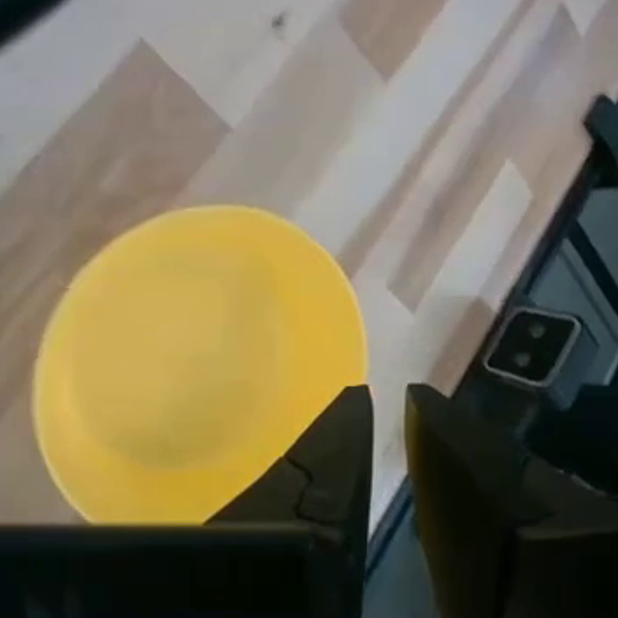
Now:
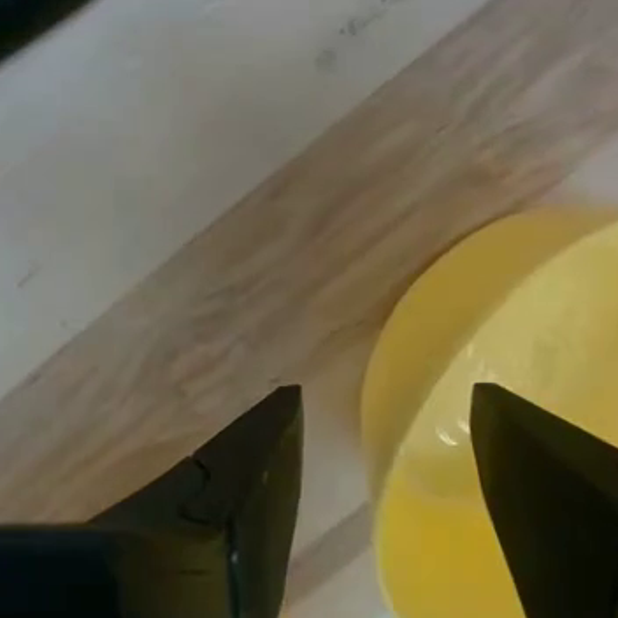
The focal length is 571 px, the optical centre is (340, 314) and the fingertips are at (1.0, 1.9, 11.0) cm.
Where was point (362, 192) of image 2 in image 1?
[6, 264]
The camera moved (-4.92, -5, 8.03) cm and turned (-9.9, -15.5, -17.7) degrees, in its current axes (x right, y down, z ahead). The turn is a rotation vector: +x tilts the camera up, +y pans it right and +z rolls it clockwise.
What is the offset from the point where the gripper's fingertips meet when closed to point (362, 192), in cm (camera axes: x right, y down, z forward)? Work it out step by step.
Same point in image 1: (6, 264)
Lens distortion: small
With the camera's turn undone = (6, 264) rotated by (9.9, 15.5, 17.7) degrees = (220, 102)
Disparity in x = 220 - 362 = -142 px
Pixels from centre = 220 - 340 = -120 px
Depth = (focal length * move right - pixels from centre * move ahead) / disparity = (571 * (-4.92) - (-120) * 8.03) / (-142) = (-2809.32 - (-963.6)) / (-142) = -1845.72 / (-142) = 13.0 cm
Right of the camera = (x - centre x) * depth / focal length = (362 - 340) * 13.0 / 571 = 0.5 cm
Down from the camera = (y - centre y) * depth / focal length = (192 - 314) * 13.0 / 571 = -2.8 cm
From the fingertips = (right, down, depth) - fingertips = (0.5, -2.8, 13.0) - (1.0, 1.9, 11.0) = (-0.5, -4.7, 2.0) cm
Would the fingertips close on that exact spot? no
